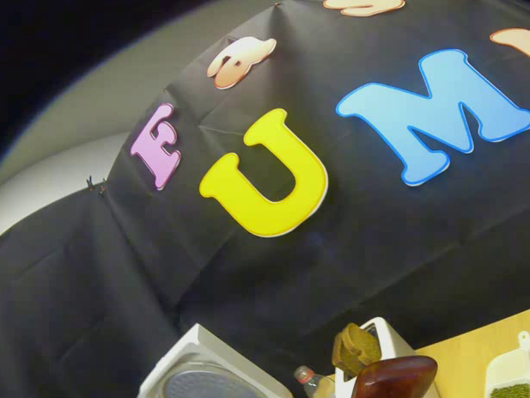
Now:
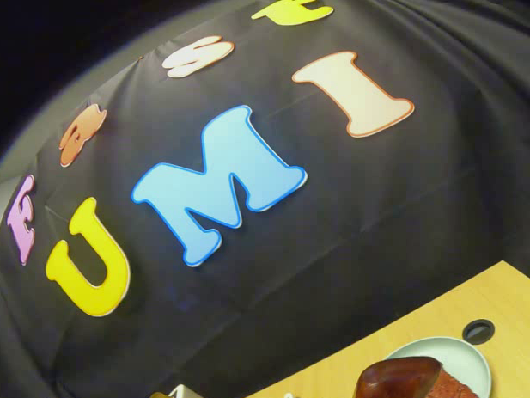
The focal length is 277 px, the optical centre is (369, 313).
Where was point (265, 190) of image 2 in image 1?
[498, 124]
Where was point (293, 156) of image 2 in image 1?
[519, 101]
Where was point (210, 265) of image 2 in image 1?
[430, 187]
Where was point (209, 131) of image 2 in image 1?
[425, 63]
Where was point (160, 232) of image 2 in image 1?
[370, 148]
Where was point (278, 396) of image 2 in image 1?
[503, 337]
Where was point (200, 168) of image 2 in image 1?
[424, 93]
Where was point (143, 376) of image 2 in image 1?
[309, 313]
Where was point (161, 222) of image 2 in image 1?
[376, 137]
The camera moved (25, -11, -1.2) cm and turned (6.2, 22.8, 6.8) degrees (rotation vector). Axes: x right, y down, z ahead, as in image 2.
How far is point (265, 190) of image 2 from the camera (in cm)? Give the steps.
In image 1: (498, 124)
Lens distortion: too large to triangulate
Depth ≈ 48.6 cm
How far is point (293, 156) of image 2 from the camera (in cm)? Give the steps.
In image 1: (519, 101)
Lens distortion: too large to triangulate
Depth ≈ 46.0 cm
